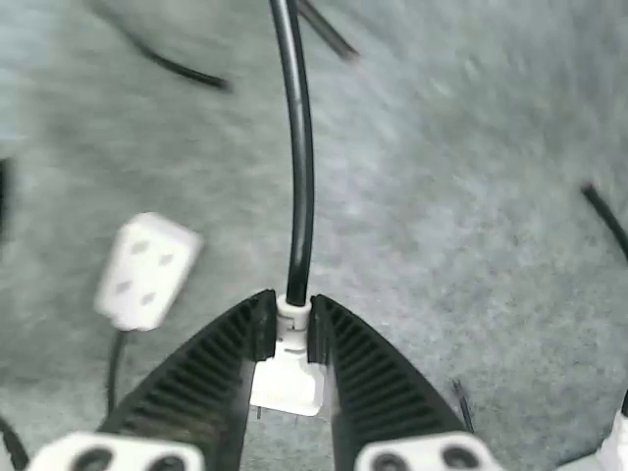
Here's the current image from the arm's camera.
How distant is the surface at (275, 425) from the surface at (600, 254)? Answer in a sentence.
Measured point to point, the surface at (600, 254) and the surface at (275, 425) are 198 mm apart.
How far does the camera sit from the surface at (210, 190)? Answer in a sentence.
The z-distance from the camera to the surface at (210, 190) is 215 mm.
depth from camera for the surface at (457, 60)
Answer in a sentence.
The picture puts the surface at (457, 60) at a depth of 191 mm.
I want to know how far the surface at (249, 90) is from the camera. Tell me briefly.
The surface at (249, 90) is at a depth of 197 mm.
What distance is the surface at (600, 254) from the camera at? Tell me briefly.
The depth of the surface at (600, 254) is 220 mm.
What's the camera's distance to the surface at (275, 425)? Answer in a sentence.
From where the picture was taken, the surface at (275, 425) is about 265 mm away.
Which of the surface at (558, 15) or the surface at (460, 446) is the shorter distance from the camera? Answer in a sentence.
For the surface at (558, 15) versus the surface at (460, 446), closer to the camera is the surface at (460, 446).
